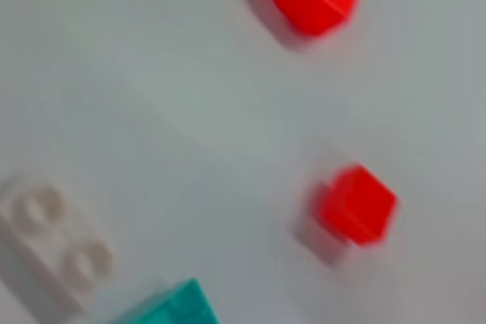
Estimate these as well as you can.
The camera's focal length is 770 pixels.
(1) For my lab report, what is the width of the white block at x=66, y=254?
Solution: 15 mm.
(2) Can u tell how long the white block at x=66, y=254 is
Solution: 29 mm.
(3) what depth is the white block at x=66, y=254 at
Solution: 172 mm.
